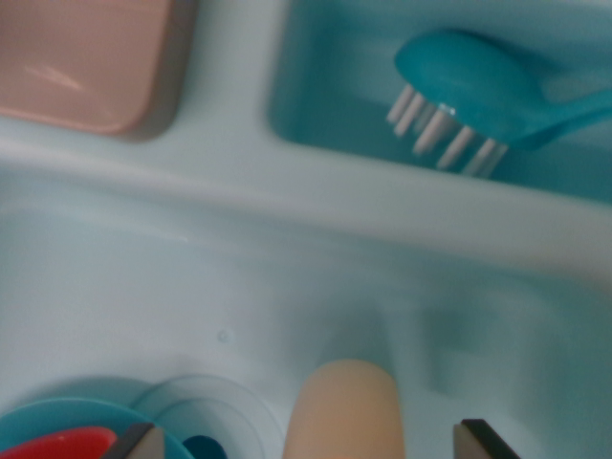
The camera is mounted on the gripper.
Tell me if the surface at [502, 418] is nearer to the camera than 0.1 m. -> no
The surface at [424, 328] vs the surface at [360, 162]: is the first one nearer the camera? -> no
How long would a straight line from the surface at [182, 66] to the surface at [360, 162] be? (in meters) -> 0.042
